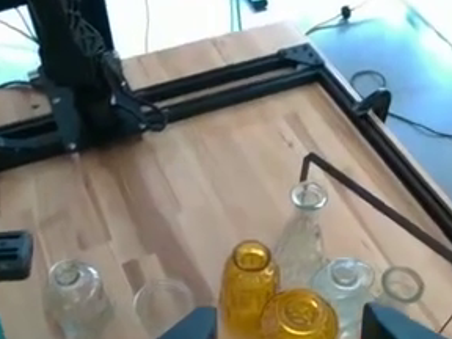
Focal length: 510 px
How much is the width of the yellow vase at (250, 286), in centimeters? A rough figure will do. 5 centimeters
